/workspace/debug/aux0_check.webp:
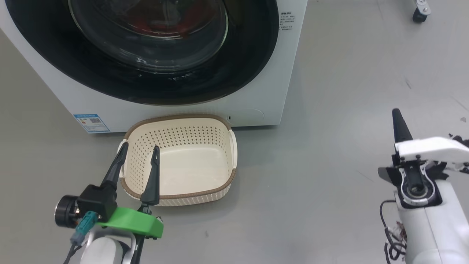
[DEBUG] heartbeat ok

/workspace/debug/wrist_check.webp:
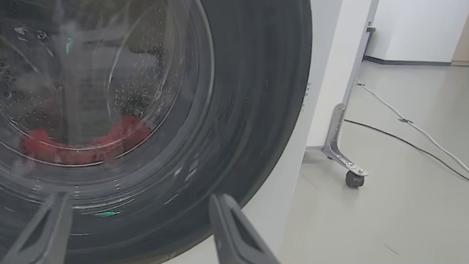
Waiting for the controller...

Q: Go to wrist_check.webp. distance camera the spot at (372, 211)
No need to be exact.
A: 110 cm.
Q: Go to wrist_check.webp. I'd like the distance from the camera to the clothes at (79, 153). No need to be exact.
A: 43 cm.
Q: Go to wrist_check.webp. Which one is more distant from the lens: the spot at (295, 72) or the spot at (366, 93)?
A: The spot at (366, 93).
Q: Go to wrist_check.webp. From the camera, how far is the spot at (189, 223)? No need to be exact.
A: 40 cm.
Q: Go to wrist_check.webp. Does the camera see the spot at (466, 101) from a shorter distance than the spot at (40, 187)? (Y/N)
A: N.
